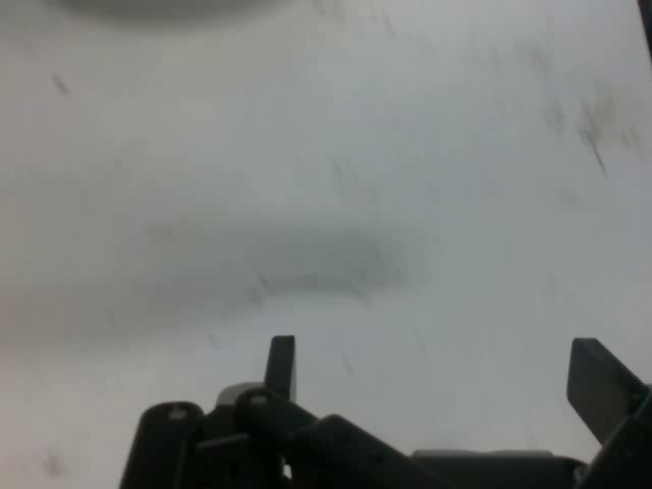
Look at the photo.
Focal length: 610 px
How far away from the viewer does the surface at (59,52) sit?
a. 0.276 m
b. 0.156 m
a
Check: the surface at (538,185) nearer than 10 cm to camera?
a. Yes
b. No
b
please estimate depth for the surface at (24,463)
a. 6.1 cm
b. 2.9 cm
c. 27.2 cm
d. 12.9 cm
c
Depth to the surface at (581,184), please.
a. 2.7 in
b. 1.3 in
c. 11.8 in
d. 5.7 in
c
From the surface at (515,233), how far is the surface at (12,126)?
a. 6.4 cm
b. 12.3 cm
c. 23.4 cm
c
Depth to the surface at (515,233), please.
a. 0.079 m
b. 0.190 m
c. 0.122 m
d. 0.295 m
d
